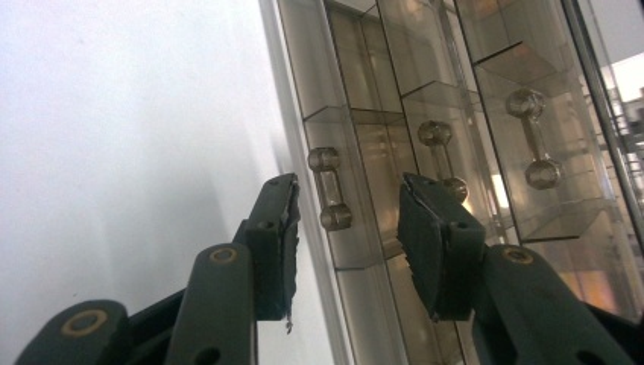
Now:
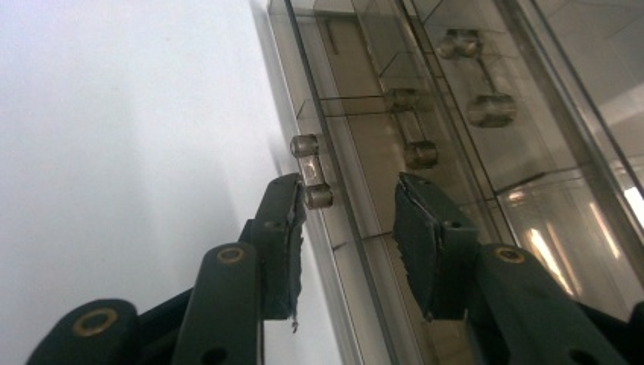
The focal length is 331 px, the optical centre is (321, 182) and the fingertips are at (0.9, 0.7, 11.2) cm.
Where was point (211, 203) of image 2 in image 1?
[209, 208]
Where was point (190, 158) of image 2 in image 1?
[185, 154]
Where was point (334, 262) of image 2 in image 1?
[335, 281]
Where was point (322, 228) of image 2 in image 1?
[324, 247]
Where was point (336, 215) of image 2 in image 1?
[353, 235]
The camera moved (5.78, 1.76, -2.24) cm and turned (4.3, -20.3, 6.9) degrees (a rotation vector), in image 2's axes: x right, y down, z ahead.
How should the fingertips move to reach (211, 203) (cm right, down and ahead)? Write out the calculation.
Same point in image 1: (209, 208)
Lens distortion: small
Without the rotation = (209, 208) rotated by (-4.3, 20.3, -6.9) degrees = (335, 237)
Shift in x = 335 − 211 = 124 px
Pixels from centre = 335 − 321 = 14 px
Depth = (focal length × move right − pixels from centre × move ahead) ÷ shift = (331 × 5.78 − 14 × (-2.24)) ÷ 124 = (1913.18 − (-31.36)) ÷ 124 = 1944.54 ÷ 124 = 15.7 cm
Right of the camera = (x − centre x) × depth ÷ focal length = (211 − 321) × 15.7 ÷ 331 = -5.2 cm
Down from the camera = (y − centre y) × depth ÷ focal length = (203 − 182) × 15.7 ÷ 331 = 1.0 cm
From the fingertips = (right, down, depth) − fingertips = (-5.2, 1.0, 15.7) − (0.9, 0.7, 11.2) = (-6.1, 0.3, 4.5) cm
Between the fingers? no
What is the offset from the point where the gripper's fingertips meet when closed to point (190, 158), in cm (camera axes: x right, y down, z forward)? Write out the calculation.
Same point in image 1: (185, 154)
Lens distortion: small
Without the rotation = (185, 154) rotated by (-4.3, 20.3, -6.9) degrees = (308, 189)
Shift in x = 308 − 190 = 118 px
Pixels from centre = 308 − 321 = -13 px
Depth = (focal length × move right − pixels from centre × move ahead) ÷ shift = (331 × 5.78 − (-13) × (-2.24)) ÷ 118 = (1913.18 − 29.12) ÷ 118 = 1884.06 ÷ 118 = 16.0 cm
Right of the camera = (x − centre x) × depth ÷ focal length = (190 − 321) × 16.0 ÷ 331 = -6.3 cm
Down from the camera = (y − centre y) × depth ÷ focal length = (158 − 182) × 16.0 ÷ 331 = -1.2 cm
From the fingertips = (right, down, depth) − fingertips = (-6.3, -1.2, 16.0) − (0.9, 0.7, 11.2) = (-7.2, -1.9, 4.8) cm
Between the fingers? no
